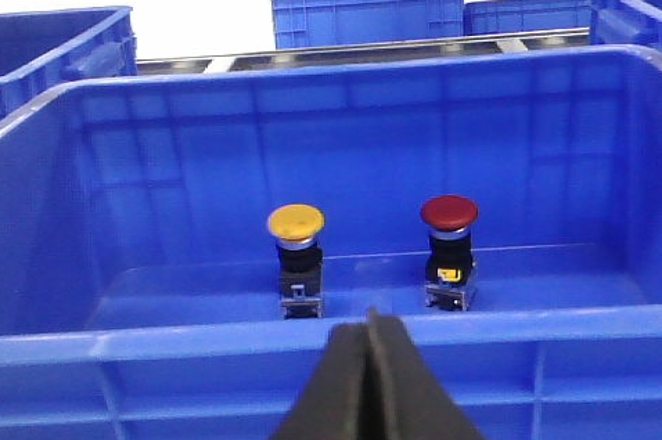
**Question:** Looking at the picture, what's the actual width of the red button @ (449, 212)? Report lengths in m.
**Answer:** 0.038m

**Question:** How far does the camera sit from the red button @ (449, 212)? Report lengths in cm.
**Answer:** 46.4cm

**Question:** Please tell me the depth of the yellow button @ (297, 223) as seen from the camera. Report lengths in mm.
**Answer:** 465mm

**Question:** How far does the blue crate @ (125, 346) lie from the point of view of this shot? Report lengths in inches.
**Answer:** 8.5in

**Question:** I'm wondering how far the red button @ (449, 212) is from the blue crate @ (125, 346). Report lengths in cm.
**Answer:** 28.6cm

